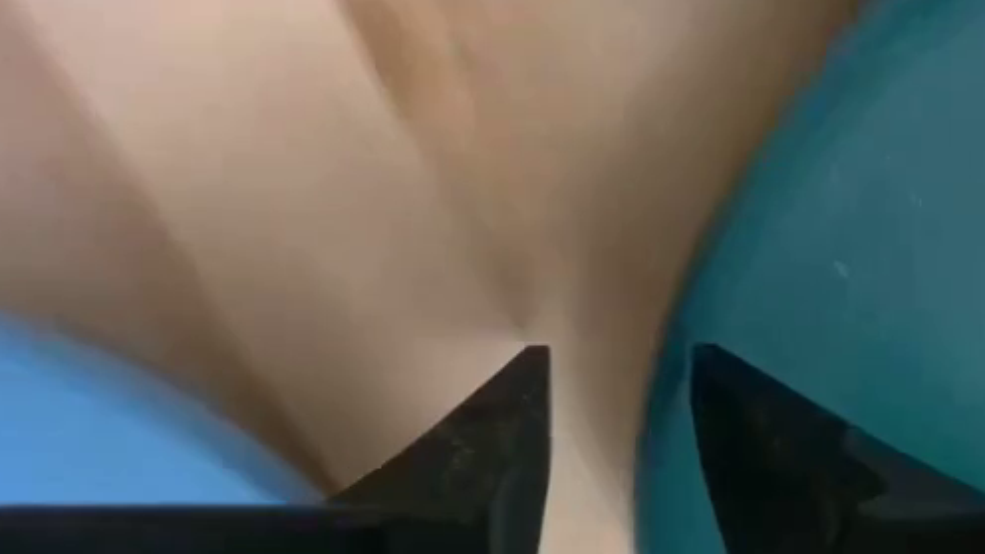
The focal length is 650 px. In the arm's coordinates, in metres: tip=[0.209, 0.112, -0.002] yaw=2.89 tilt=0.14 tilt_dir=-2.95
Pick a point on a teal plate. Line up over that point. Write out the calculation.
Teal plate: pixel (954, 267)
Going straight down, the gripper lands at: (612, 332)
Offset right in the picture ≈ 0.062 m
Offset up in the picture ≈ 0.014 m
Picture right, in the arm's axes = (cos(yaw), sin(yaw)) = (cos(2.89), sin(2.89)) = (-0.969, 0.249)
Picture up, in the arm's axes = (-sin(yaw), cos(yaw)) = (-0.249, -0.969)
Move = offset right × picture right + offset up × picture up = 0.062 × (-0.969, 0.249) + 0.014 × (-0.249, -0.969) = (-0.064, 0.002) m
New position = tip + move = (0.209, 0.112) + (-0.064, 0.002) = (0.145, 0.114) m
Distance to move = √((-0.064)² + 0.002²) = 0.064 m
Lined up already (within 0.02 m)? 0.064 ≥ 0.02, so no
